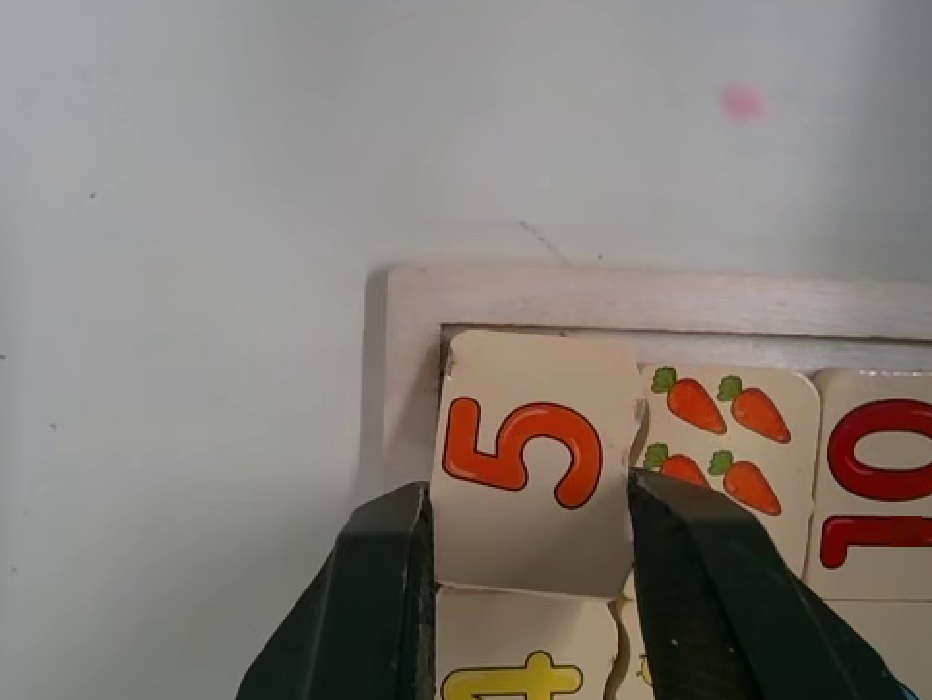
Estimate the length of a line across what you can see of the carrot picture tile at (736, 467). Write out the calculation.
Actual size ≈ 2.6 cm
Edge pixels: (640, 461), (812, 472)
Apparent size = √((812 - 640)² + (472 - 461)²) = 172 px
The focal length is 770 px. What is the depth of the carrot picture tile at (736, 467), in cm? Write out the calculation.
Depth = focal length · actual size / apparent size = 770 · 2.6 / 172 = 11.6 cm
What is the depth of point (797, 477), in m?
0.115
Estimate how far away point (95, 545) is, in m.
0.116
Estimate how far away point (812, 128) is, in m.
0.113
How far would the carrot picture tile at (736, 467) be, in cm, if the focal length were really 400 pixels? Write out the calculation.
Depth = focal length · actual size / apparent size = 400 · 2.6 / 172 = 6.0 cm
